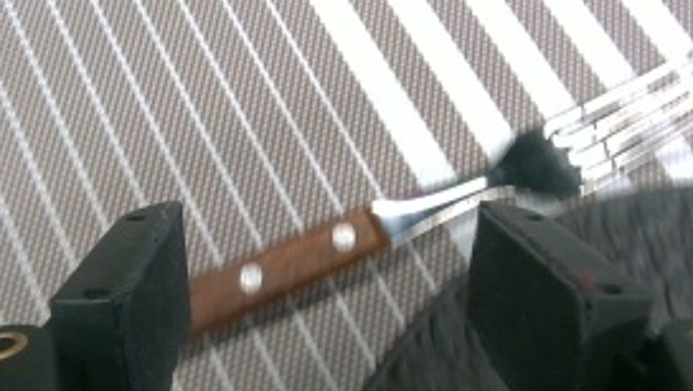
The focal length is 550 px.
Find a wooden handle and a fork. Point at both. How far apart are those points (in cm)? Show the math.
Wooden handle: at (237, 288), depth ≈ 19.4 cm
Fork: at (572, 156), depth ≈ 20.7 cm
Difference in the image plane ≈ 13.4 cm
Depth difference = 20.7 - 19.4 = 1.3 cm
Straight-line distance = sqrt(difference in the image plane^2 + depth difference^2) = sqrt(13.4^2 + 1.3^2) = 13.5 cm
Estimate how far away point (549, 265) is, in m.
0.088
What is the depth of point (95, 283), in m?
0.081
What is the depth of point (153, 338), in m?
0.089
